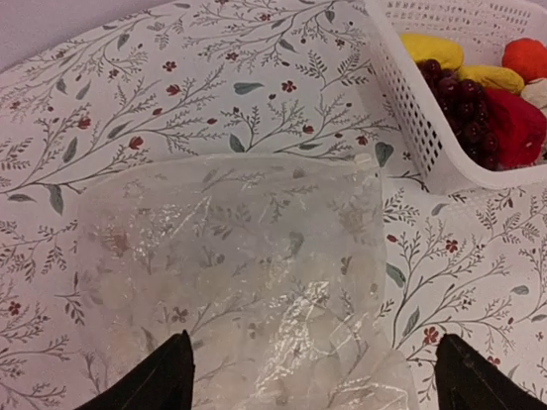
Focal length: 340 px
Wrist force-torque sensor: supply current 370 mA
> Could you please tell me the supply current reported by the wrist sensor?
It is 370 mA.
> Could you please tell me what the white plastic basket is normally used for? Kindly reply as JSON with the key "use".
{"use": "holding and carrying items"}
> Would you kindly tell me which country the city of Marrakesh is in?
Marrakesh is in Morocco.
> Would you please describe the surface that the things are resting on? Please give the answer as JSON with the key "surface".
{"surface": "white covering with a printed pattern of red flowers, leaves and thin stems"}
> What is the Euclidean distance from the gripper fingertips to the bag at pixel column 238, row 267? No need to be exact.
18cm
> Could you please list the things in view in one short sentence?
There is a clear plastic bag or sheet, a white basket of colourful fruit-like items, a floral-patterned surface, and two dark gripper fingers.
